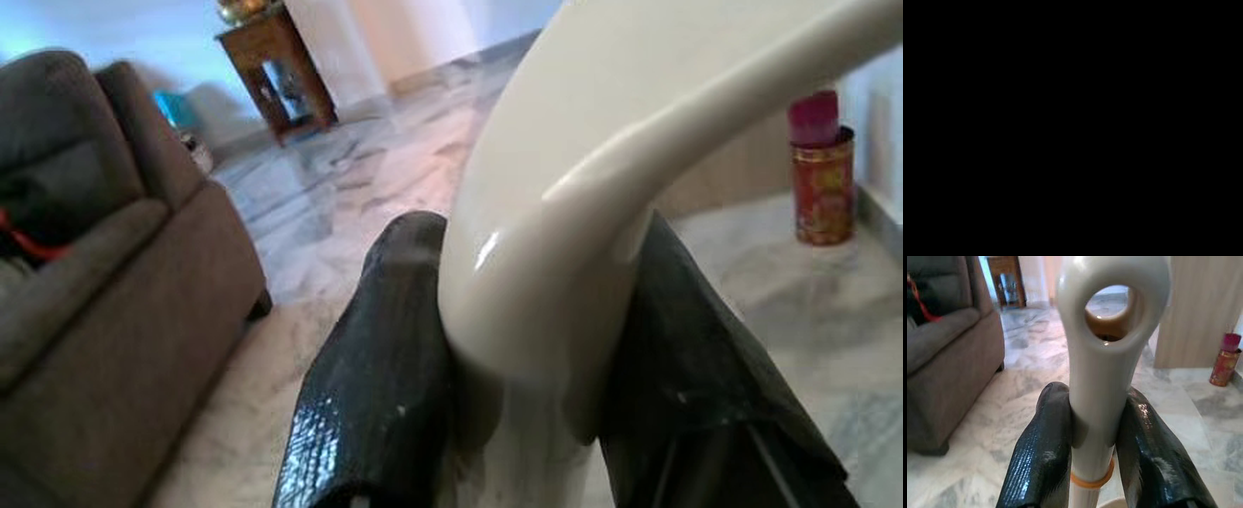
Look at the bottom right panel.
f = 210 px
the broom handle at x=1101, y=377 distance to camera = 7 centimetres
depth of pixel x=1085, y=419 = 8 centimetres
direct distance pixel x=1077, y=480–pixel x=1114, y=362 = 7 centimetres
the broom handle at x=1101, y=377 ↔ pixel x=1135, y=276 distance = 3 centimetres
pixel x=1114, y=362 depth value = 6 centimetres
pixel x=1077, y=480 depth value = 10 centimetres
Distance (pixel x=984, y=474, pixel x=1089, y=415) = 105 centimetres
